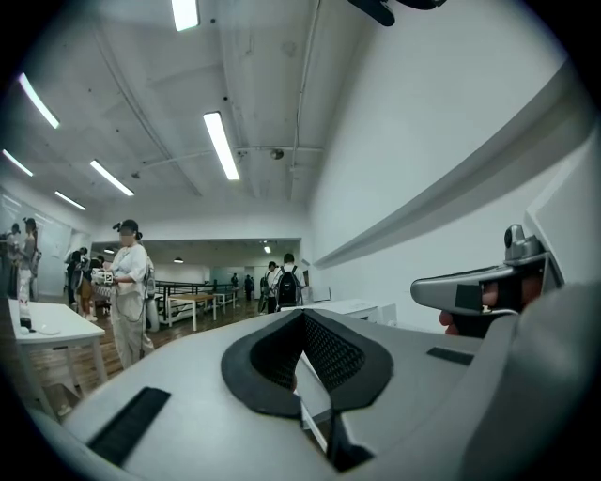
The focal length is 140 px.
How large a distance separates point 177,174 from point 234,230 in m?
1.930

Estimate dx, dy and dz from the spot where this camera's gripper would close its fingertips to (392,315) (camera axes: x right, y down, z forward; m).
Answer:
(0.360, 0.252, 0.365)

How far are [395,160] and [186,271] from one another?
5.809 metres

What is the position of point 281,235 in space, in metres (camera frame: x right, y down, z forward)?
(-0.459, -0.096, 3.158)

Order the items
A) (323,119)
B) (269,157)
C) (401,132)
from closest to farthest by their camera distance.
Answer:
(401,132), (323,119), (269,157)

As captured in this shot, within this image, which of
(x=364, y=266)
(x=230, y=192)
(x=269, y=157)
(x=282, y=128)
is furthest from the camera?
(x=230, y=192)

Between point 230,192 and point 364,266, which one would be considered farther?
point 230,192

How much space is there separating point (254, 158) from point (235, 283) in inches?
159.79

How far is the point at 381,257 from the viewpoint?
1.083 meters

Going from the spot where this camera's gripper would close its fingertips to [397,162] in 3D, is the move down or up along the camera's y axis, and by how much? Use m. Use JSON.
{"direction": "up", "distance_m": 0.502}

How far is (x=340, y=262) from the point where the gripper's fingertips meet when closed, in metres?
1.926

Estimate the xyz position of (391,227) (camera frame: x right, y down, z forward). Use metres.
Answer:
(0.677, -0.089, 0.970)

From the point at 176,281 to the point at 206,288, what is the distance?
110.7 centimetres

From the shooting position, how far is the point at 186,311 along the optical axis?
10.227 ft

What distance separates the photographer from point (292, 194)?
314.0 centimetres

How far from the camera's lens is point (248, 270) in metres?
4.826

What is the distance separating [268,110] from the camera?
4.907 feet

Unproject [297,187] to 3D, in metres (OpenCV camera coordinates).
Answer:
(-0.095, -1.107, 2.898)

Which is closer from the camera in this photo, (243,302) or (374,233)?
(374,233)

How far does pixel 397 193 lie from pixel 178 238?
13.359 ft

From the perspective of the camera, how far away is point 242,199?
3.262 meters

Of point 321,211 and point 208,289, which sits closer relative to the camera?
point 321,211

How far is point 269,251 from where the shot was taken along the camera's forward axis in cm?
458.7

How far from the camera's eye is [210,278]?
444.5cm

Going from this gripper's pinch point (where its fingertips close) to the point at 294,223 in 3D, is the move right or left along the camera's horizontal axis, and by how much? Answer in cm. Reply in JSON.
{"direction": "left", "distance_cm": 17.8}

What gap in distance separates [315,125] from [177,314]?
5110 millimetres

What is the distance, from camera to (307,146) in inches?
77.53
